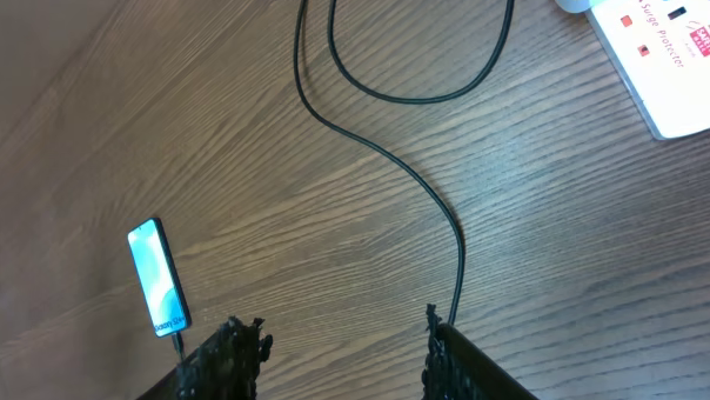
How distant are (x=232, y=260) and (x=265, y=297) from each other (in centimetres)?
6.4

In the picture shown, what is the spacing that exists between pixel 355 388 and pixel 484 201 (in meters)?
0.231

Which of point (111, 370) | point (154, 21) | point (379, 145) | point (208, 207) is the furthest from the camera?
point (111, 370)

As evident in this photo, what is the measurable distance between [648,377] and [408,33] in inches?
12.86

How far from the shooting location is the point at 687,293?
0.261 meters

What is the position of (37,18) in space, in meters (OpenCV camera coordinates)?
(-0.451, -0.258, 0.528)

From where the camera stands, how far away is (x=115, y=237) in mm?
578

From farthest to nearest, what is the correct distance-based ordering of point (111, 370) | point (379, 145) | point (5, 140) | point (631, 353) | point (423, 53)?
point (5, 140)
point (111, 370)
point (379, 145)
point (423, 53)
point (631, 353)

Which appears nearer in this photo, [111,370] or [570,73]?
[570,73]

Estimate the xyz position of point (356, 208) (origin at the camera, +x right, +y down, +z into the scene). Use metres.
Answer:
(0.002, 0.009, 0.377)

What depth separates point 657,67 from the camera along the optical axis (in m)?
0.242

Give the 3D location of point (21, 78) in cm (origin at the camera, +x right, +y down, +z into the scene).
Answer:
(-55.6, -20.3, 61.9)

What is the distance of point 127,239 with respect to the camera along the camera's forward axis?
562mm

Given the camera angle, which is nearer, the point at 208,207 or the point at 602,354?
the point at 602,354

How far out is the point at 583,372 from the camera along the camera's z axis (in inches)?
11.50

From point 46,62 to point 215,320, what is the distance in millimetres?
515

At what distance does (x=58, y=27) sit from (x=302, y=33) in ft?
1.398

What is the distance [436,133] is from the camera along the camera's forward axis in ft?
1.103

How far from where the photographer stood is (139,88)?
0.532 meters

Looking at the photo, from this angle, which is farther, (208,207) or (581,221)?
(208,207)

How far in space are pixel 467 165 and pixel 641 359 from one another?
0.616ft

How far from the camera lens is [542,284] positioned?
0.992ft

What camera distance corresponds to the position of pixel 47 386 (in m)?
0.715
